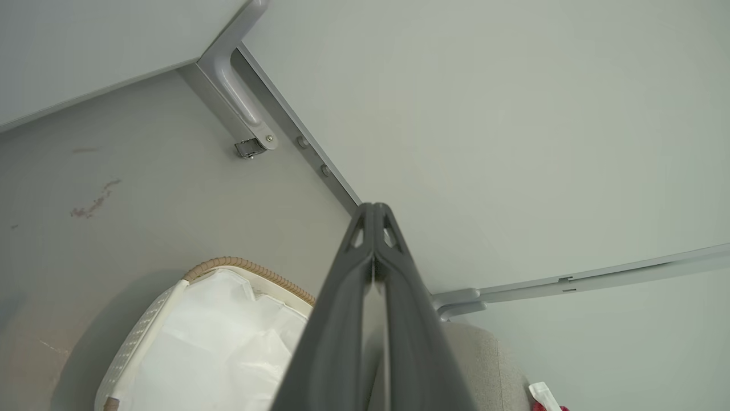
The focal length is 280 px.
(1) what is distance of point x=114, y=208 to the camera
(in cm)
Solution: The range from the camera to point x=114, y=208 is 40 cm.
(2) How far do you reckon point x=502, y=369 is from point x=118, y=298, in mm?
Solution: The 3D distance between point x=502, y=369 and point x=118, y=298 comes to 668 mm.
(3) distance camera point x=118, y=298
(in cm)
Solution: In this image, the depth of point x=118, y=298 is roughly 37 cm.
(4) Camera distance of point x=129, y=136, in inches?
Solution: From the lens, point x=129, y=136 is about 17 in away.
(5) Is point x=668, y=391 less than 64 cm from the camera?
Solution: No
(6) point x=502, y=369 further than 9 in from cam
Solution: Yes
